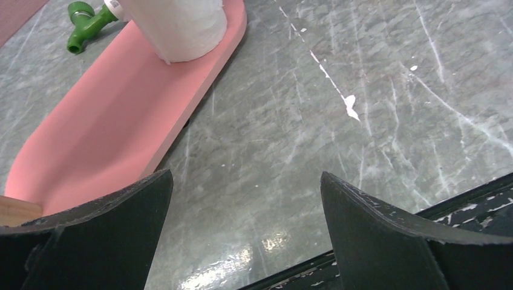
Aligning the TCP with the wooden post requires a shift to the left.
The gap between the jaw tips and the plain white roll at pixel (180, 24) is about 21 cm.
In the gripper's forward direction, the gap from the tips to the wooden post measures 3 cm.
